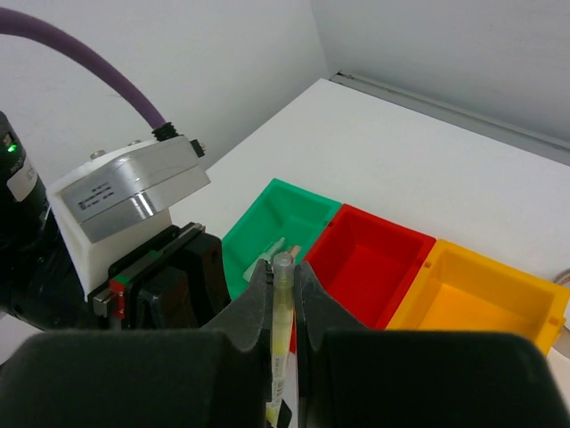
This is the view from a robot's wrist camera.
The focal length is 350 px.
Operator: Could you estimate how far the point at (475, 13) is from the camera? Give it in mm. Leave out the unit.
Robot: 489
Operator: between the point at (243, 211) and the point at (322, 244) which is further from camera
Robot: point at (243, 211)
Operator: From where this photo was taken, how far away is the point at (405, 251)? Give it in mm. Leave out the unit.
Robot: 408
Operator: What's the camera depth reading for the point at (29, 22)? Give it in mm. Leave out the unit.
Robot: 104
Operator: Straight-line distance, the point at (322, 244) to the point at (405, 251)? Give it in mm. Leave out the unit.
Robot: 97
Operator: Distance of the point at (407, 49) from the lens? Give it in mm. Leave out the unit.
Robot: 626
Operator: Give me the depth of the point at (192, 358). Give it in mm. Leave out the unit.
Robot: 33
